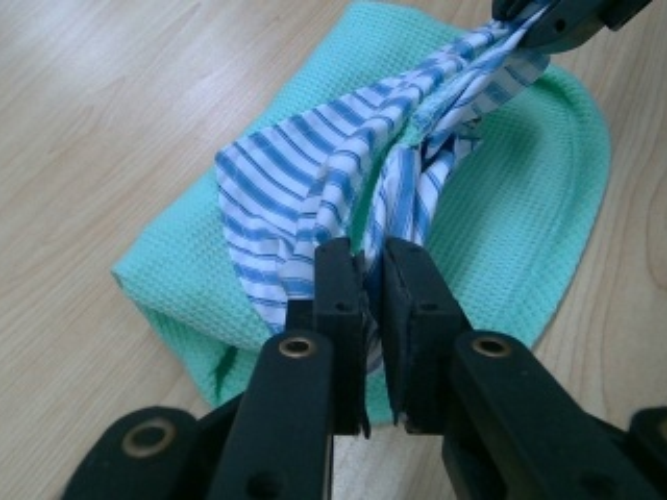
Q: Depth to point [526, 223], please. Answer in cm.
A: 16.6
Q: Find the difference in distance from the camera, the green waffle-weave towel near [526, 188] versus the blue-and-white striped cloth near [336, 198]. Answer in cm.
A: 6.6
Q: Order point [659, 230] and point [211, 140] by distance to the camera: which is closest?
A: point [659, 230]
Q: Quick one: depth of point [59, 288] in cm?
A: 19.1
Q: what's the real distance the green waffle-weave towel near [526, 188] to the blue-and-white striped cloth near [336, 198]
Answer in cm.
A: 9.8
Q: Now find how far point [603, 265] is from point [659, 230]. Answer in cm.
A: 2.4
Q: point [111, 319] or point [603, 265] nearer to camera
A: point [603, 265]
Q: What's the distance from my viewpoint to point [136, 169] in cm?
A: 21.9
